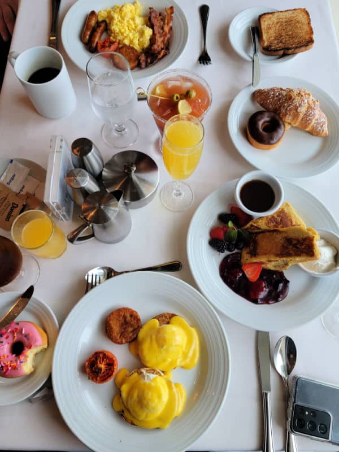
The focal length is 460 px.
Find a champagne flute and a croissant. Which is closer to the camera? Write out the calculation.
Champagne flute: at (180, 158), depth ≈ 65.9 cm
Croissant: at (294, 108), depth ≈ 76.0 cm
Comparison: 65.9 < 76.0
Closer: champagne flute
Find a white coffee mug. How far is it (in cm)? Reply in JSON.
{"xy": [43, 90], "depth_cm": 71.5}
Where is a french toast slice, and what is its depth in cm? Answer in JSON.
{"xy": [281, 247], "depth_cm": 67.5}
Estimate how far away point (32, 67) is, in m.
0.738
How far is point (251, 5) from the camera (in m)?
0.895
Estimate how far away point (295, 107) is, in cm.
75.9
